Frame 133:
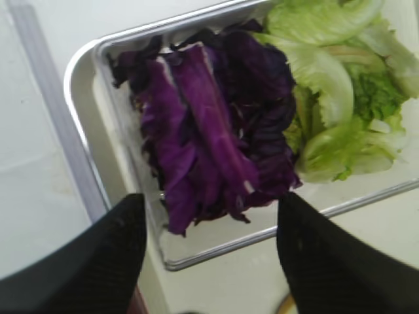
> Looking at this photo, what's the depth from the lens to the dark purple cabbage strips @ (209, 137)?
188mm.
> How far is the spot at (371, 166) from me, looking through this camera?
213mm.
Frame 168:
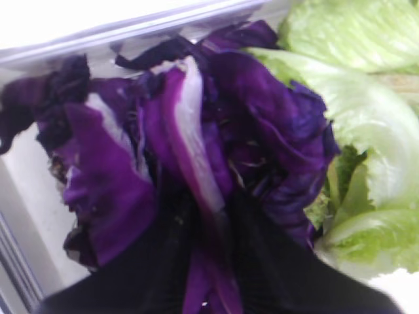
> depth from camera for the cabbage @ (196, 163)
100mm.
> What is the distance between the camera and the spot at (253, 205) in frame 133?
212mm.
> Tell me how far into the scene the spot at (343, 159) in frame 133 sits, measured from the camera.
198mm.
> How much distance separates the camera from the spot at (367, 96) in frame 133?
208mm.
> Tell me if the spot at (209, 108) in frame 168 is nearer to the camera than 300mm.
Yes.
